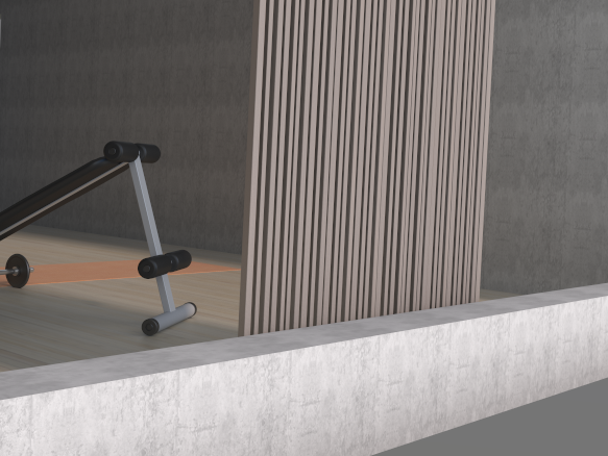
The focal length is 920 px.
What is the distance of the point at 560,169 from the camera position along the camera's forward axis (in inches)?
205

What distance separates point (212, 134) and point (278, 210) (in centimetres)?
488

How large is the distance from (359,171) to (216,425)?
36.0 inches

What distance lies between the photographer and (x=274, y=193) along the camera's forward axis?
238 cm

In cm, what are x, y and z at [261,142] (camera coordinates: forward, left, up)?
(233, 11, 22)

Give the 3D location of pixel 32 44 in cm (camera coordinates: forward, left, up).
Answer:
(883, 259, 176)

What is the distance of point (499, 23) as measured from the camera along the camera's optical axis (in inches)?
214

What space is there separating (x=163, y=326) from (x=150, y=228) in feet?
1.36

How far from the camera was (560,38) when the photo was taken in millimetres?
5188

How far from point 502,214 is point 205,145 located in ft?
8.75

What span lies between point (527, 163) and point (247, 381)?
3672mm

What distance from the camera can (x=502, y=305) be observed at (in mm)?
3025

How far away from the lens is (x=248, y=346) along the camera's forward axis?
7.08 ft

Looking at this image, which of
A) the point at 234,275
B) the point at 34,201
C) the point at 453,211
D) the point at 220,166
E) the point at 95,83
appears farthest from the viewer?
the point at 95,83

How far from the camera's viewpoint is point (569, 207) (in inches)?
204

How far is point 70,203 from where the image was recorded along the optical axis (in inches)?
332

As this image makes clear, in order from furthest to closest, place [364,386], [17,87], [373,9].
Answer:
1. [17,87]
2. [373,9]
3. [364,386]

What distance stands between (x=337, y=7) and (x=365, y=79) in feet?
0.72

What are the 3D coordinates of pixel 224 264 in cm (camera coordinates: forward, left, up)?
(621, 53, -25)

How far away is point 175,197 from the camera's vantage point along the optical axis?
24.4 ft

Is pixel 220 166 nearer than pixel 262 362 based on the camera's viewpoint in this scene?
No

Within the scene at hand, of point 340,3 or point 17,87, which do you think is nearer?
point 340,3

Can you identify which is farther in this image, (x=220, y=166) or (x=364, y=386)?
(x=220, y=166)
